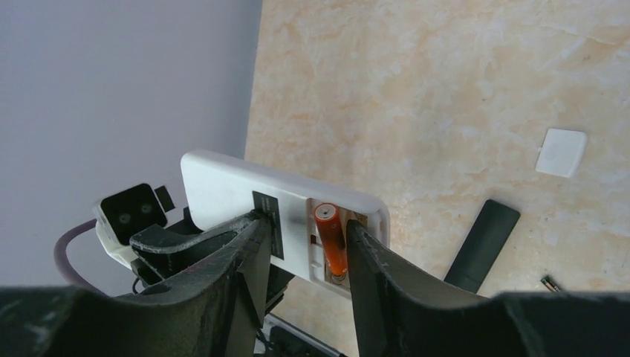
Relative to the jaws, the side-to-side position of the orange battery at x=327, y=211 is 0.9 centimetres to the right.
